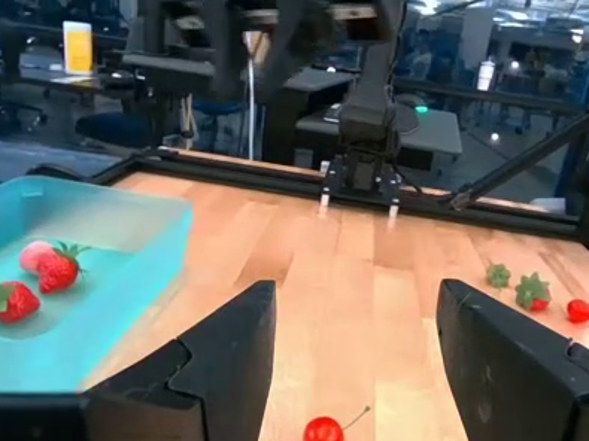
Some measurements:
Prompt: So in this frame, is the gripper off to the right or the left of the red strawberry seen at x=11, y=303?
[a] right [b] left
Response: a

Prompt: Suppose the gripper extends 40 cm forward. Do the fingertips end up beyond the point level with the red strawberry seen at x=11, y=303?
[a] Yes [b] No
Response: a

